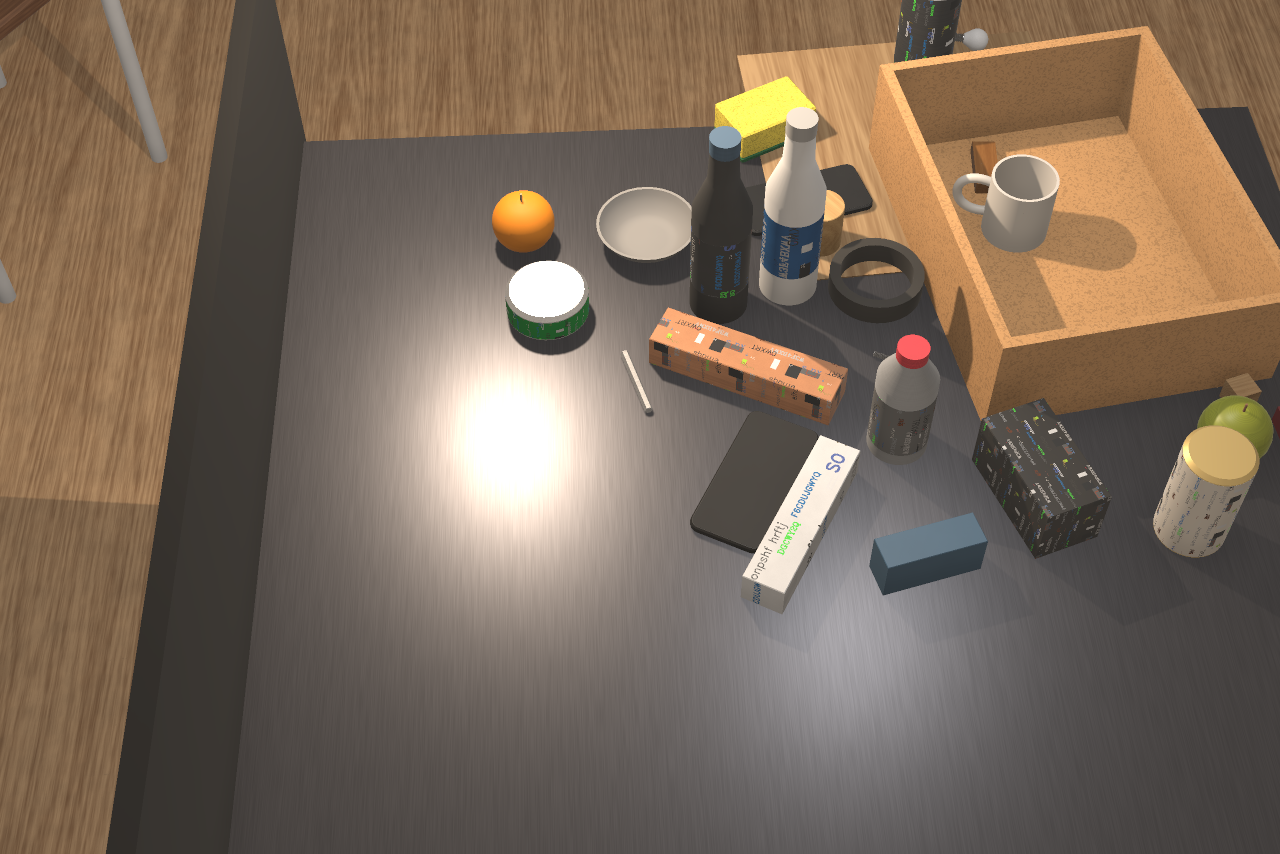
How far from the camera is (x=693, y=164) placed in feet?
6.253

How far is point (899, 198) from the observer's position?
6.007ft

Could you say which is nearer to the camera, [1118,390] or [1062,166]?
[1118,390]

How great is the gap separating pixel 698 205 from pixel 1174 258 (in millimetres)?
529

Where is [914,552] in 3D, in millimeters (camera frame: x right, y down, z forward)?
(246, 112, 1538)

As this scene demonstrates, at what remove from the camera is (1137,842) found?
1.419 meters

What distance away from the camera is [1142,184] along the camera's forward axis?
6.150 feet

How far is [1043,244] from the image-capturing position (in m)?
1.822

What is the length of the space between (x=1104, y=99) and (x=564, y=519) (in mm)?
799

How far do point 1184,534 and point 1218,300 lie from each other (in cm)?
32.7

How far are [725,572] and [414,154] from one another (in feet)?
2.112

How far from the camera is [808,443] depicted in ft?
5.448

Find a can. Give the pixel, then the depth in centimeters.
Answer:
[547,300], 173.9 centimeters

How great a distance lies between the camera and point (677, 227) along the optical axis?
1837 mm

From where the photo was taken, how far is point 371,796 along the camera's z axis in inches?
57.08

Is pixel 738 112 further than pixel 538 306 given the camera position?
Yes

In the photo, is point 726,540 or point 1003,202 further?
point 1003,202

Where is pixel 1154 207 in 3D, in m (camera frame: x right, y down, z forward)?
(0.554, -0.237, 1.853)
